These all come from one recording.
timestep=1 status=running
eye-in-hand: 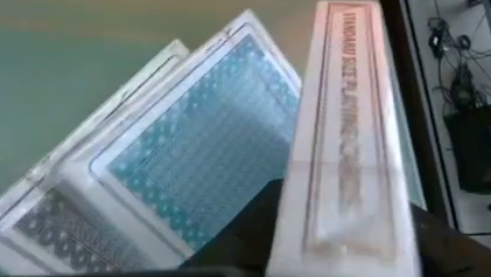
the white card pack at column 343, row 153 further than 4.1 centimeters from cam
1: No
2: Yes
2
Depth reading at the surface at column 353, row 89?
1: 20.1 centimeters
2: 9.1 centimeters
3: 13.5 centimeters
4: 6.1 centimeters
2
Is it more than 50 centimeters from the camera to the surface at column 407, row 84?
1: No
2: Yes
1
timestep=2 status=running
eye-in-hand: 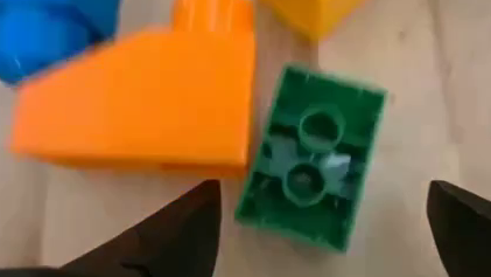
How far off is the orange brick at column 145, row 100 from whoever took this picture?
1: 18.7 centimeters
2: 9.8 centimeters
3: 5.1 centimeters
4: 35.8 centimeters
2
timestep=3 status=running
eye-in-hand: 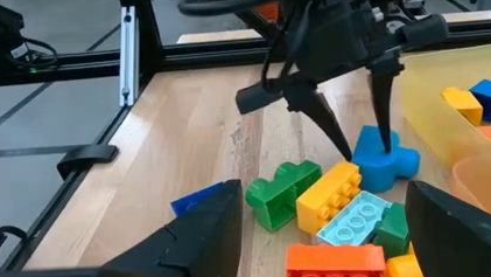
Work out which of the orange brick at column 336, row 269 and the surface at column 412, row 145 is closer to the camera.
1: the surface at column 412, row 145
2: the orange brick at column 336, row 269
2
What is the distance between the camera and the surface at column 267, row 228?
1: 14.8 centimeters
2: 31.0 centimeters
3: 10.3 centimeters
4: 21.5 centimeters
2
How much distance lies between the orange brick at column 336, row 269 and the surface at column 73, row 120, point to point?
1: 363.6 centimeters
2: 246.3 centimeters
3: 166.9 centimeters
2
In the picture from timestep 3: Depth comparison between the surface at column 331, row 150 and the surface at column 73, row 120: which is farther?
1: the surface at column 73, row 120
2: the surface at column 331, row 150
1
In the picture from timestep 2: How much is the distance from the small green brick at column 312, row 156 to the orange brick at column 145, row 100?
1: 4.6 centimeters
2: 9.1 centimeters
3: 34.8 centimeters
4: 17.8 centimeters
1
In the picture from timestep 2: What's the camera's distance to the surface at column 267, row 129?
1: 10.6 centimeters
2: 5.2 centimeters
1
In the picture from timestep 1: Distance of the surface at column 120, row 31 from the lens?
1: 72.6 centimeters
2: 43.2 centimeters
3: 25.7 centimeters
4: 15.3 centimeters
4
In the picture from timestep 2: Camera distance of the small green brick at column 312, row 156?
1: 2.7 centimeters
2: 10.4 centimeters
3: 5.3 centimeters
2
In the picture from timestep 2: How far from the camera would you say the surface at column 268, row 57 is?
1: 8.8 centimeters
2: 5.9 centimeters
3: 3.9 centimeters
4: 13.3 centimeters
4
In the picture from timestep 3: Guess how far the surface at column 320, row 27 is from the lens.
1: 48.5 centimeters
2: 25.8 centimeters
2
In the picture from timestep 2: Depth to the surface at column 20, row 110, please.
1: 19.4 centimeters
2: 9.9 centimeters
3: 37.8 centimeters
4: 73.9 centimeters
2
